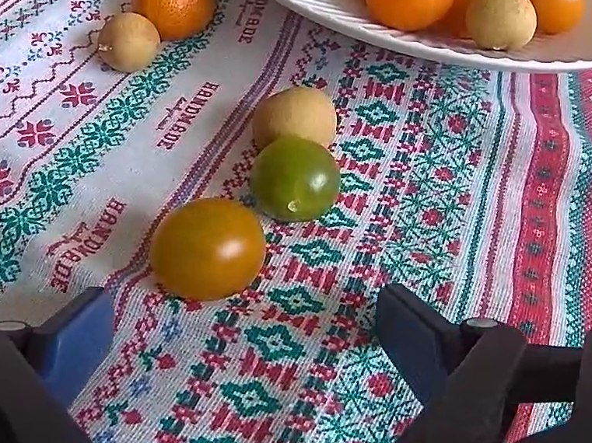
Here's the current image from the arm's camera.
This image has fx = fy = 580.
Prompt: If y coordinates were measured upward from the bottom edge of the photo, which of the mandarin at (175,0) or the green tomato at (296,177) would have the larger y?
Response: the mandarin

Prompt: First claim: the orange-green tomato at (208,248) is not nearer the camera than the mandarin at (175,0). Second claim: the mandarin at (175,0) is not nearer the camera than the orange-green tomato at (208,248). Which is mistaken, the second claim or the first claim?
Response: the first claim

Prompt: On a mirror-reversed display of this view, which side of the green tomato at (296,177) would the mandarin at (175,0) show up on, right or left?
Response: right

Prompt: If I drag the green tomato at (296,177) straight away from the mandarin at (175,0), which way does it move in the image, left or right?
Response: right

